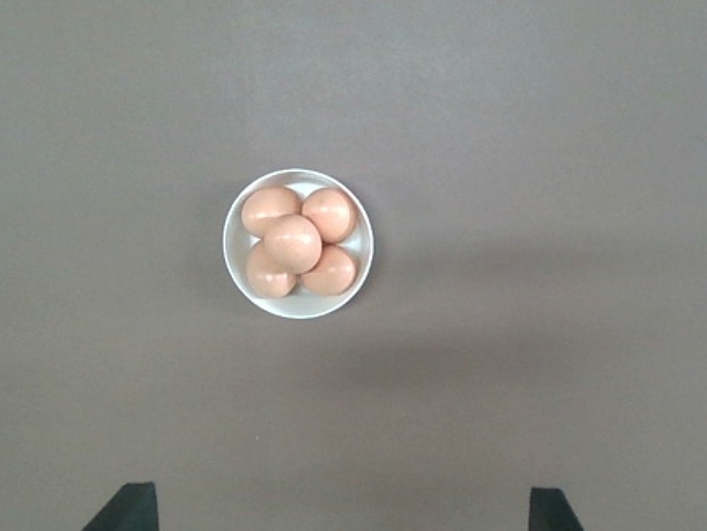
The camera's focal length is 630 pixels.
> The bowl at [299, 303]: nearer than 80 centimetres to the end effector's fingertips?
yes
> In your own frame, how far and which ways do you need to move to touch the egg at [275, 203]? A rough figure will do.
Shift 8 centimetres to the left, 7 centimetres up and 34 centimetres forward.
